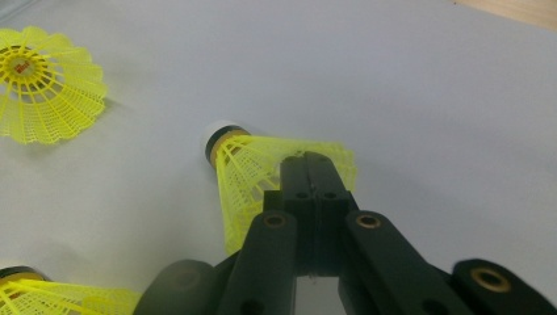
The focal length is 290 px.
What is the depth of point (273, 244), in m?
0.063
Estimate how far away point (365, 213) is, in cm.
7.5
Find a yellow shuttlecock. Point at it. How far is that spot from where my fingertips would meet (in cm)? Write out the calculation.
Where the fingertips would meet: pixel (300, 173), depth ≈ 11.2 cm
Yellow shuttlecock: pixel (53, 88), depth ≈ 19.3 cm
Forward = object depth - fingertip depth = 19.3 - 11.2 = 8.1 cm
Right of the fingertips ≈ -16.2 cm
Down from the fingertips ≈ -5.3 cm
Distance = √(forward² + right² + down²) = √(8.1² + (-16.2)² + (-5.3)²) = 18.9 cm
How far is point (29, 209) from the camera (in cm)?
15.7
